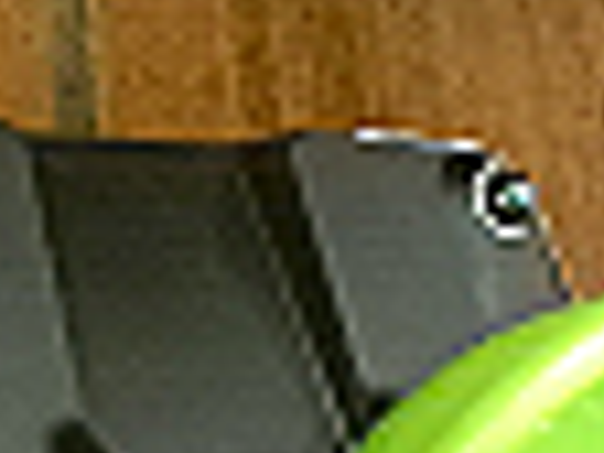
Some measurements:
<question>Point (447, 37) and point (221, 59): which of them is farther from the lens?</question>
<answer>Point (447, 37).</answer>
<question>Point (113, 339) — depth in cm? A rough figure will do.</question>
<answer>55 centimeters.</answer>
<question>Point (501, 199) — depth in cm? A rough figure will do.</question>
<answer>79 centimeters.</answer>
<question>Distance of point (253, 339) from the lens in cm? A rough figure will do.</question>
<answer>62 centimeters.</answer>
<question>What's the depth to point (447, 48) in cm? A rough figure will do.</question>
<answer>120 centimeters.</answer>
